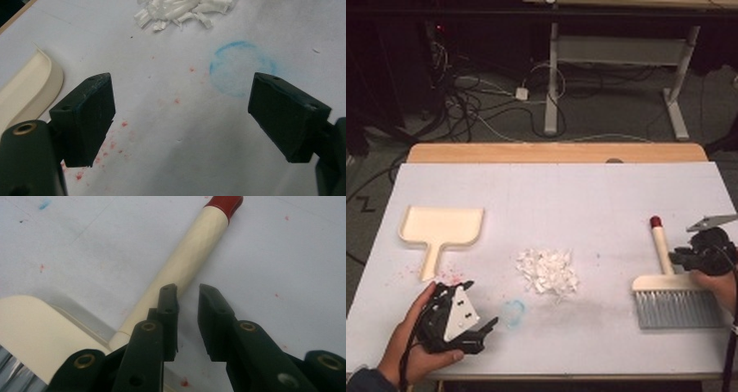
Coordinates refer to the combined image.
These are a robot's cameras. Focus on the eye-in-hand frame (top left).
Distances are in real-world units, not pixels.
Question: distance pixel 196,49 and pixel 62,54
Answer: 0.168 m

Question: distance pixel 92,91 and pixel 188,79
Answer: 0.081 m

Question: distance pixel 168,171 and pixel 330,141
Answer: 0.086 m

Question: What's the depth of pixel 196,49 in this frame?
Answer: 0.159 m

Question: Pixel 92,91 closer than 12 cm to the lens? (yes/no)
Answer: yes

